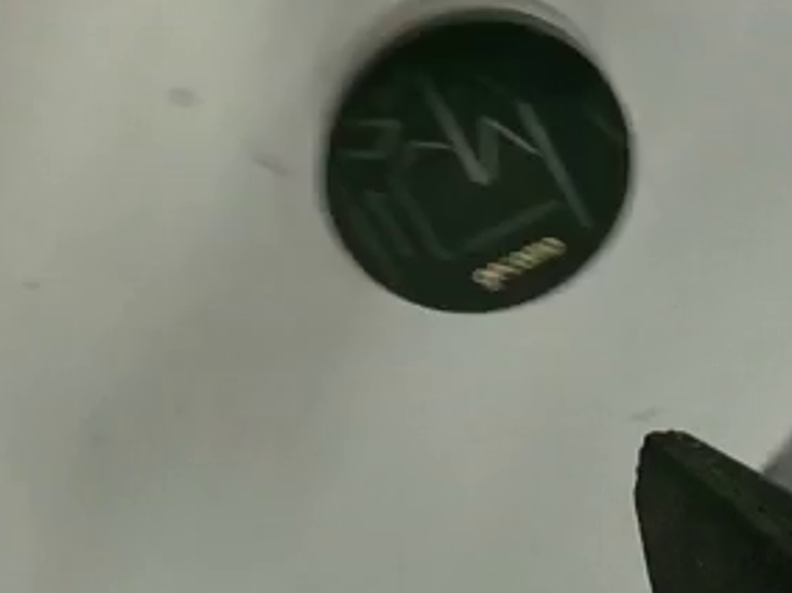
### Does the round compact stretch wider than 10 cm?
No

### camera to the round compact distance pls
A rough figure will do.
22 cm

